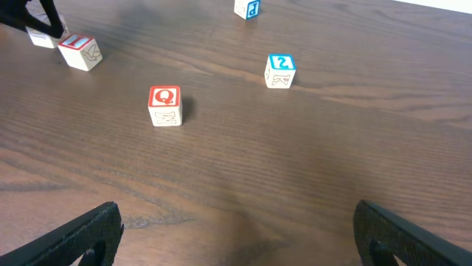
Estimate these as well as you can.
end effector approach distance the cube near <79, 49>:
21.8 centimetres.
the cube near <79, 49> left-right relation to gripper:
Left.
